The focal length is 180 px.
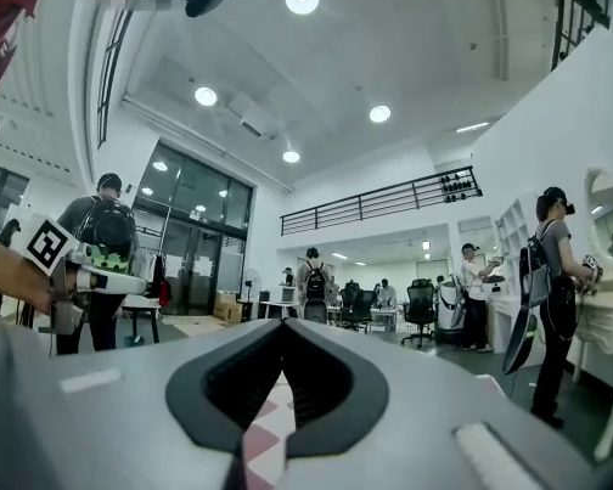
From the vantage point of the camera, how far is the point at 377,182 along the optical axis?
5060mm

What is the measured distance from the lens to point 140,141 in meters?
3.122

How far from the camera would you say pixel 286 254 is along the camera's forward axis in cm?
706.2

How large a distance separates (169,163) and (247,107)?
2.756 m

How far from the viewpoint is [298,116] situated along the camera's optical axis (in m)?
4.807

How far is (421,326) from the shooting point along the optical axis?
2903mm

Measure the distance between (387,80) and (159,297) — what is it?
7.852 m

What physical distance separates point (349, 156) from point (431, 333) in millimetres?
5494

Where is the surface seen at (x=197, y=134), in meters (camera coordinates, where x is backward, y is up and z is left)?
(-4.105, 3.125, 3.039)

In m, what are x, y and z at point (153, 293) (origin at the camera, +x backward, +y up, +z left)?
(-3.372, -1.205, 3.478)

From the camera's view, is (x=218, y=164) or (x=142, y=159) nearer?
(x=142, y=159)

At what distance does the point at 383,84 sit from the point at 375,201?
3239mm

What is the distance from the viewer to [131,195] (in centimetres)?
305.4

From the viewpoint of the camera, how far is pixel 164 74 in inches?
110.64

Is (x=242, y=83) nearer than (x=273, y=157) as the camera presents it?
Yes

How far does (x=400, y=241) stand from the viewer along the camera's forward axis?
5166 millimetres
